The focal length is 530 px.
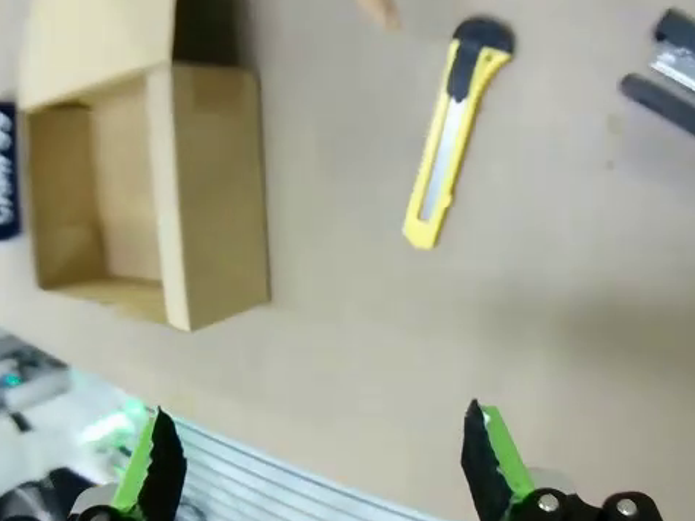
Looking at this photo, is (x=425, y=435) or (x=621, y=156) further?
(x=425, y=435)

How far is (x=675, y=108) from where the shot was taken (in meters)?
0.21

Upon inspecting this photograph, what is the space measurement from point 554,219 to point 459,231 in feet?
0.20

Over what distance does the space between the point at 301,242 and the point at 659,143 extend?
25.1 cm

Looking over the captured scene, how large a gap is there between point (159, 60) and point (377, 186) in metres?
0.17

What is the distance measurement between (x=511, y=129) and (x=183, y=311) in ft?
0.78

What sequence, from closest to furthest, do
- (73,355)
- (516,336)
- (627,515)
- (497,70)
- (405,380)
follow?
(627,515)
(497,70)
(516,336)
(405,380)
(73,355)

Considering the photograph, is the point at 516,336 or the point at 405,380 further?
the point at 405,380

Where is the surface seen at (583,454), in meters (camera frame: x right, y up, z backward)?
(0.151, -0.122, -0.299)

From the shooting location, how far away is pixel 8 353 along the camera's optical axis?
193.5cm

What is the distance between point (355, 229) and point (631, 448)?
23.2cm

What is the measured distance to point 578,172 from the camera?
275 millimetres

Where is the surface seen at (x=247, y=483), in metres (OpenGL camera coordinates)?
(-0.139, -0.318, -0.703)

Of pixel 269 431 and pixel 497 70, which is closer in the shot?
pixel 497 70

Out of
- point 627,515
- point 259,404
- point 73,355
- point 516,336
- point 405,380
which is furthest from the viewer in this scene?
point 73,355

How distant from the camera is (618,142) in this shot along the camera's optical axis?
0.26m

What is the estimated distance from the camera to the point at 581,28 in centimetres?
25.6

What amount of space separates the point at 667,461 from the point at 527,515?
244 millimetres

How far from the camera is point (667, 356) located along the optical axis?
0.861ft

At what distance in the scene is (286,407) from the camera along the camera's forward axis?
1.409ft

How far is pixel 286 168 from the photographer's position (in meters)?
0.38

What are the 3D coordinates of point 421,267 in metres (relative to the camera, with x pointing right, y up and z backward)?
(0.047, -0.005, -0.339)

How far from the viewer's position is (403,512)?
0.57 m
